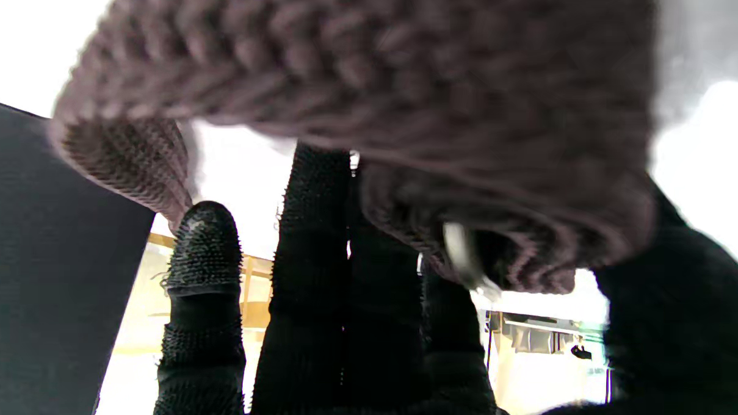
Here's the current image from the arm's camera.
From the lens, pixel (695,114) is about 3.1 inches away.
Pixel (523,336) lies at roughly 86.8 inches from the camera.
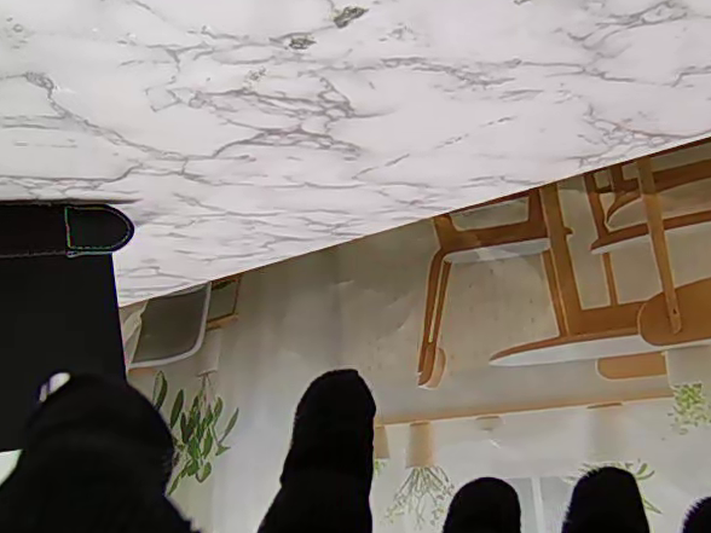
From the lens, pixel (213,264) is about 26.0 inches away.
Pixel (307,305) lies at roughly 33.2 inches from the camera.
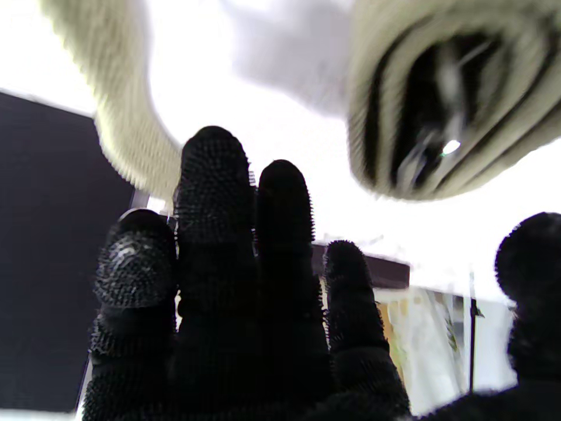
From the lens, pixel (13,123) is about 6.1 inches away.
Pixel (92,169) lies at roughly 6.5 inches from the camera.
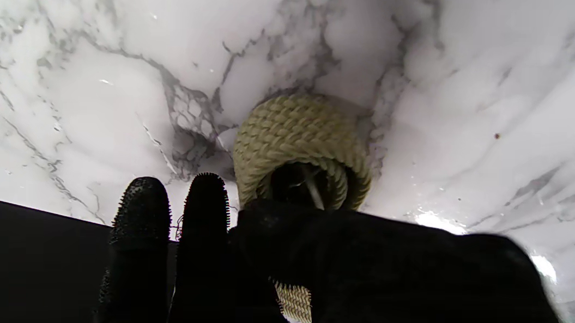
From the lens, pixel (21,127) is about 5.0 inches away.
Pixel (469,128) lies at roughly 5.5 inches from the camera.
